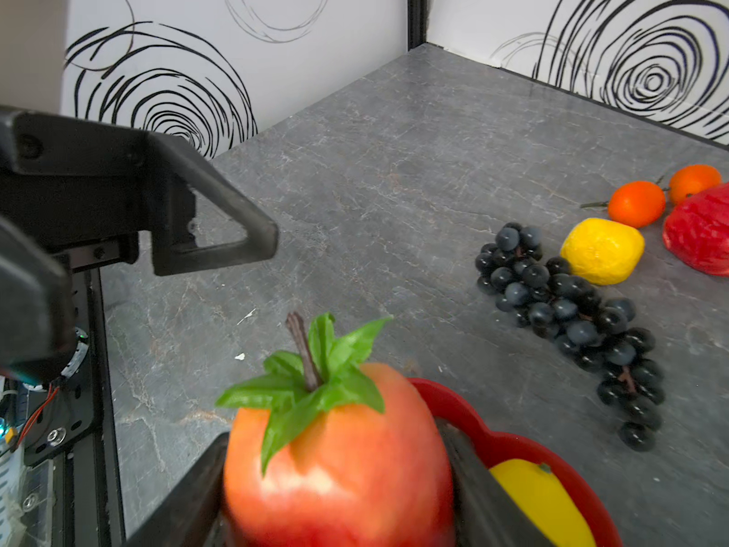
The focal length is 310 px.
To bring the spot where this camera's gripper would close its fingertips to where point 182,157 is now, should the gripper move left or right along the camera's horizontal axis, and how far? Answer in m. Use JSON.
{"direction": "left", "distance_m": 0.075}

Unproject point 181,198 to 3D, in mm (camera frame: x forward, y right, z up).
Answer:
(145, -92, 35)

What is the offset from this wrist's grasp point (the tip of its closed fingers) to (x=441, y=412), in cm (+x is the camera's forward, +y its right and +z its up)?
(13.1, 6.3, -4.3)

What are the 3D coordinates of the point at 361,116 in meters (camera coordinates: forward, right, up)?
(0.530, -0.008, 0.253)

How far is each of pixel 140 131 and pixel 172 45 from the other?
18.52 inches

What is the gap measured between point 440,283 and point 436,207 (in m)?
0.107

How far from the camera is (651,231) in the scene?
33.8cm

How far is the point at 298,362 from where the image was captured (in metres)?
0.082

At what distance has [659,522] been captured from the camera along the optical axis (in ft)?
0.715

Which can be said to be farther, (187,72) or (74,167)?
(187,72)

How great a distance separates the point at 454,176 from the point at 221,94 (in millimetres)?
438

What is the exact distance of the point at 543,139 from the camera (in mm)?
436

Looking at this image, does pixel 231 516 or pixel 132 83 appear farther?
pixel 132 83

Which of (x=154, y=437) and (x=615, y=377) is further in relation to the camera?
(x=154, y=437)

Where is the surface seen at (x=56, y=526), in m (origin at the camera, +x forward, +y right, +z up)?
(0.238, -0.265, -0.203)

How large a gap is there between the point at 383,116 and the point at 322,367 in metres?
0.518

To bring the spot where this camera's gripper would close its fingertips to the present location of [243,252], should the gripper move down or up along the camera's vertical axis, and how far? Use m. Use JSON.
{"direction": "up", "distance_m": 0.059}

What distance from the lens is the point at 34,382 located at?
0.948 ft

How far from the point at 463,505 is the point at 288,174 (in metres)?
0.460

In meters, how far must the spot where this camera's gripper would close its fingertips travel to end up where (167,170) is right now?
0.134

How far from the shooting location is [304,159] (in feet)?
1.587

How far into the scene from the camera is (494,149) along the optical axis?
43.7 cm

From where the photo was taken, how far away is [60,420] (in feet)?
0.915

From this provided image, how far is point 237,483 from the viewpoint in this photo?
0.065 metres

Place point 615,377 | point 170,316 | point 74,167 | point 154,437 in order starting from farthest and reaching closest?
1. point 170,316
2. point 154,437
3. point 615,377
4. point 74,167

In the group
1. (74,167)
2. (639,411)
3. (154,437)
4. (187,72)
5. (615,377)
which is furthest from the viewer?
(187,72)

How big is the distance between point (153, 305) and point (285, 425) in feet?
1.271
